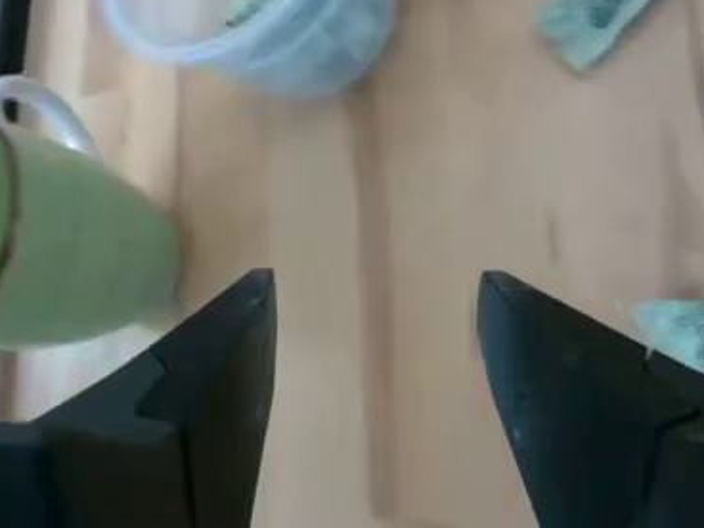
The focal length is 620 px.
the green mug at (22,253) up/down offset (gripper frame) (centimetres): down by 3.4
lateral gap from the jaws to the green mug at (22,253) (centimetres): left by 11.0
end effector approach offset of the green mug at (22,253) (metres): 0.088
